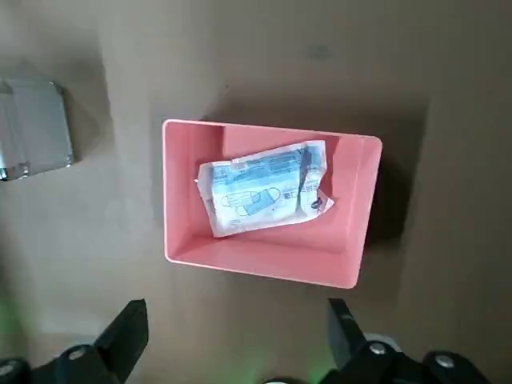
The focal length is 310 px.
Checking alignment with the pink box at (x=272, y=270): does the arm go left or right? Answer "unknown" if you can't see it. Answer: Right.
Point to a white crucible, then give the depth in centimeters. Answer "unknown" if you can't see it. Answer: unknown
